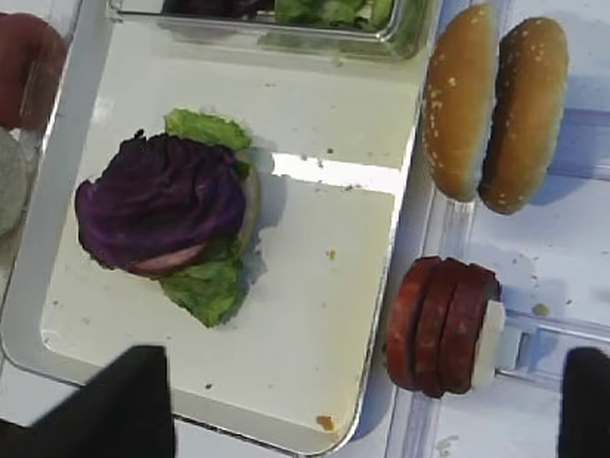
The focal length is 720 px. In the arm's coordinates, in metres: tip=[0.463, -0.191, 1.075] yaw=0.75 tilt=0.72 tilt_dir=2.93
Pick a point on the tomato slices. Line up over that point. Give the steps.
Tomato slices: at (443, 327)
Where the gripper would land: (603, 364)
Offset right in the image ≈ -0.059 m
Offset up in the image ≈ 0.016 m
Image right, in the arm's axes = (cos(yaw), sin(yaw)) = (cos(0.75), sin(0.75)) = (0.732, 0.682)
Image up, in the arm's axes = (-sin(yaw), cos(yaw)) = (-0.682, 0.732)
Move = offset right × image right + offset up × image up = -0.059 × (0.732, 0.682) + 0.016 × (-0.682, 0.732) = (-0.054, -0.029) m
Goal = tip + move = (0.463, -0.191) + (-0.054, -0.029) = (0.409, -0.220) m
Length of the move = √((-0.054)² + (-0.029)²) = 0.061 m
Lined up before moving (within 0.02 m)? 0.061 ≥ 0.02, so no
